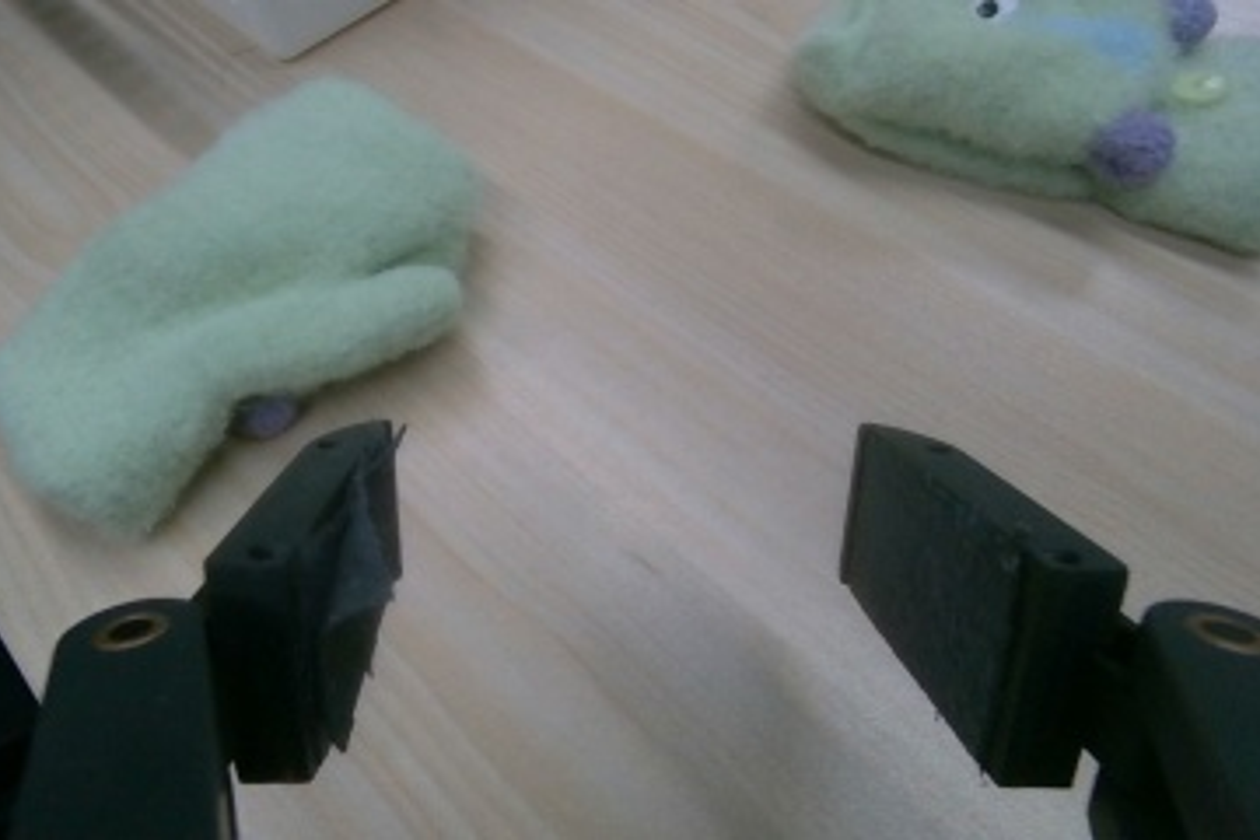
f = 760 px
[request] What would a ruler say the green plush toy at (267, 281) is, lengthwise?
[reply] Looks like 4.3 in.
